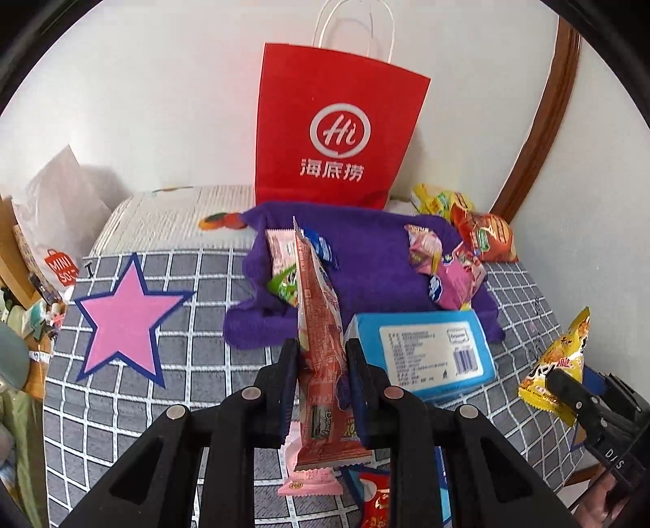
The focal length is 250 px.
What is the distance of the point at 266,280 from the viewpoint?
0.899ft

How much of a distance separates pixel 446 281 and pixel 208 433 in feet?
0.975

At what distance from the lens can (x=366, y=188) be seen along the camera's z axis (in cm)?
37.6

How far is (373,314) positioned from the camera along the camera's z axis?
0.228 metres

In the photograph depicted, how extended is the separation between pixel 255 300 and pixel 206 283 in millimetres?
95

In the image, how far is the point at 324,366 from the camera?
0.101 metres

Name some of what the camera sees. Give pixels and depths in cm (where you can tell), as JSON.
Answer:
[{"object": "red-pink snack packet", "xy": [320, 345], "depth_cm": 10.5}, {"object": "red paper bag", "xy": [336, 134], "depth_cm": 29.7}, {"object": "red packet", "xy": [377, 499]}, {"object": "purple cloth", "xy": [365, 260], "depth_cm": 35.5}, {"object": "blue tissue pack", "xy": [430, 353], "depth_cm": 21.0}]

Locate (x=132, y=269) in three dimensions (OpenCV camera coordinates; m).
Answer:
(-0.254, -0.017, 0.267)

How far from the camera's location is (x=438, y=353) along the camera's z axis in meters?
0.211

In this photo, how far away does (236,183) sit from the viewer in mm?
440

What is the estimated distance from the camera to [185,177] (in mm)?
400

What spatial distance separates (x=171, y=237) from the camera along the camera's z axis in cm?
32.5

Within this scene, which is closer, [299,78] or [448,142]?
[299,78]

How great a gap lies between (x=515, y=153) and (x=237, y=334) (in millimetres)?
787

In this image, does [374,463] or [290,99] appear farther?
[290,99]

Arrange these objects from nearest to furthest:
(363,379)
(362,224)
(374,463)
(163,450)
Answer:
(163,450) < (363,379) < (374,463) < (362,224)

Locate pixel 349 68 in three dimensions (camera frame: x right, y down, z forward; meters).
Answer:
(0.036, -0.262, 0.222)

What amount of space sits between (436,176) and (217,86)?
0.500 m
